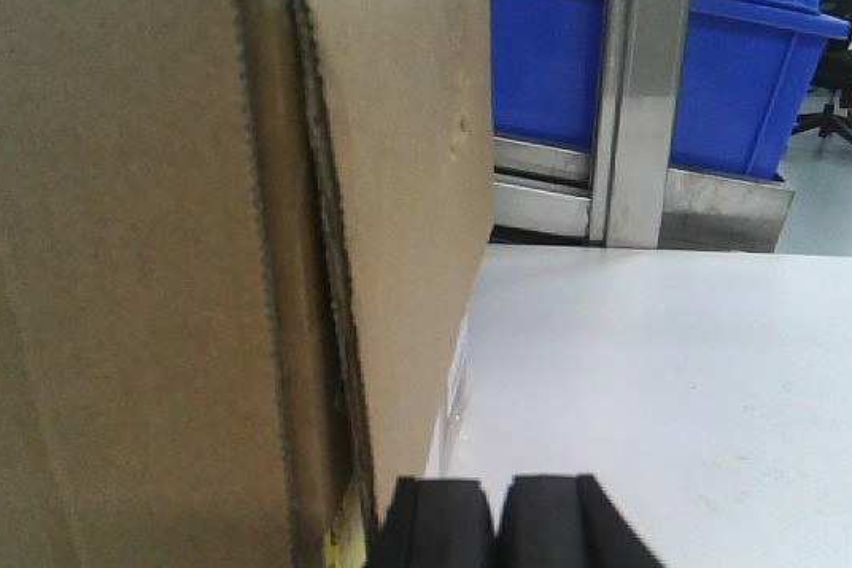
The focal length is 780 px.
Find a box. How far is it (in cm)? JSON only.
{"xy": [752, 54], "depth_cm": 71.6}
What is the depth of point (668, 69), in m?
0.66
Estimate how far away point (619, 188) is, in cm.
70.2
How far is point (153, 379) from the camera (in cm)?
14.8
